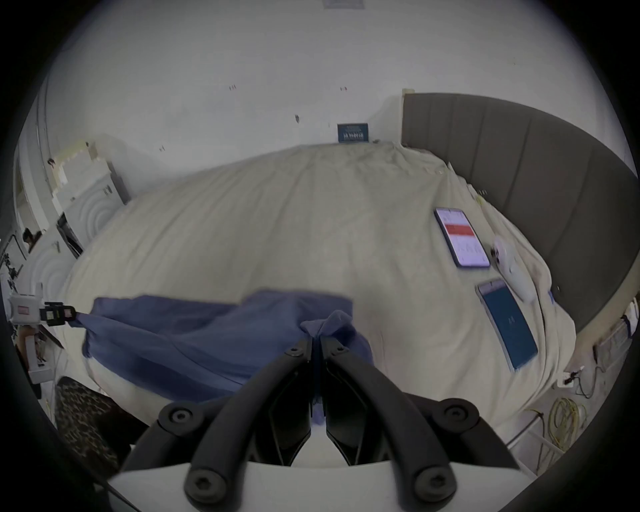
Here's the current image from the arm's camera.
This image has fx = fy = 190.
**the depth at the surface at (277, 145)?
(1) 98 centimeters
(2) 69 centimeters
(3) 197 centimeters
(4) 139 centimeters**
(1)

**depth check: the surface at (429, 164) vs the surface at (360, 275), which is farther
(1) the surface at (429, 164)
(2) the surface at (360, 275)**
(1)

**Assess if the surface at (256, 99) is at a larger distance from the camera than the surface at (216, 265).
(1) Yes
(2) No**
(1)

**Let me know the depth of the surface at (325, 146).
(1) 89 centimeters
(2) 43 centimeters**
(1)

